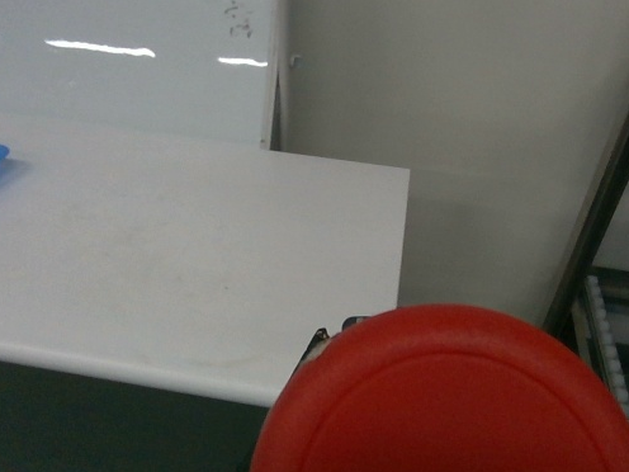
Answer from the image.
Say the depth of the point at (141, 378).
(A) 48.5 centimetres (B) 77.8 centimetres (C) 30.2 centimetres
A
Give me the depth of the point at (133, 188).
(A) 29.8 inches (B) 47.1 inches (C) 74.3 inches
A
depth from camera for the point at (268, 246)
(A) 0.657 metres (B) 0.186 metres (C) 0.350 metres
A
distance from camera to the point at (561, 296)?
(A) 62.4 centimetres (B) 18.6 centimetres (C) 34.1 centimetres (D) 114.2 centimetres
D
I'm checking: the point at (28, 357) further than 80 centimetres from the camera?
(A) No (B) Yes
A
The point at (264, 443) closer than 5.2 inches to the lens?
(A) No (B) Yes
B
